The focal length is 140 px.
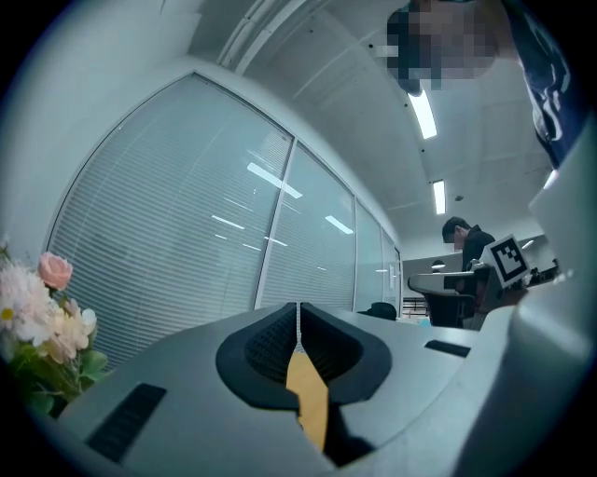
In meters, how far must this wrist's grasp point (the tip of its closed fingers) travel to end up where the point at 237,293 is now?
0.67

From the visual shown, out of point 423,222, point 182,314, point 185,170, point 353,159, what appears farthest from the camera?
point 423,222

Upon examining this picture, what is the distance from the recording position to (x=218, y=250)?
63.1cm

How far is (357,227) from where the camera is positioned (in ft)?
5.60

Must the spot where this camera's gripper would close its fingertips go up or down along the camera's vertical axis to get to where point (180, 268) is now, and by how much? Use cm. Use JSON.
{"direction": "down", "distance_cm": 8.7}

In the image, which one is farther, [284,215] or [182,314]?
[284,215]

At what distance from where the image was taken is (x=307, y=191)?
115.2 centimetres

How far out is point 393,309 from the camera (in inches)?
41.27

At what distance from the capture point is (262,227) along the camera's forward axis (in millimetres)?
818

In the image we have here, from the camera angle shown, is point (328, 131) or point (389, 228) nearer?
point (328, 131)

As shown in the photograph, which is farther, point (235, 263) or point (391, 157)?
point (391, 157)

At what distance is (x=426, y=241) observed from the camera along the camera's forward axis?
11.282 feet

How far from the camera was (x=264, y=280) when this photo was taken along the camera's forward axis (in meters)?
0.76

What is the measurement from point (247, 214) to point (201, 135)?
560 millimetres

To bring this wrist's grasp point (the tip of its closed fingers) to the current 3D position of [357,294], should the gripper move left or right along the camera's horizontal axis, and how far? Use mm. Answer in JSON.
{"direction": "right", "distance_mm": 666}

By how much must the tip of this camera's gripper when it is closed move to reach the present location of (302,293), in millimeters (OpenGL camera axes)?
(26, -338, -825)

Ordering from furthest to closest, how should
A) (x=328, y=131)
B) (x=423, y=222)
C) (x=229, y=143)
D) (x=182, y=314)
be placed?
(x=423, y=222)
(x=328, y=131)
(x=229, y=143)
(x=182, y=314)

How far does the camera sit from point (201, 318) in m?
0.52

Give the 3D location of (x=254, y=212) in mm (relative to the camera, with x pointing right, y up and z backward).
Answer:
(-254, 140, -794)

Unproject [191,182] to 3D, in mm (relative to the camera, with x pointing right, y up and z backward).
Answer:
(-526, 272, -576)

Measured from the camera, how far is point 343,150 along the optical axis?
196.8 centimetres

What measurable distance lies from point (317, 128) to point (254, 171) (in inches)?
52.15

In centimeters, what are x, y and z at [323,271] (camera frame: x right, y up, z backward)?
(20.6, -28.5, -111.6)

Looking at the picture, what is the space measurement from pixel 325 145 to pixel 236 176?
1.33 metres

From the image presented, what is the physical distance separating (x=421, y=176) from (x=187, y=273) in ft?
13.41

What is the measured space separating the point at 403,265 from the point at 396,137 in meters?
3.79

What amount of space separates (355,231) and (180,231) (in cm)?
168.1
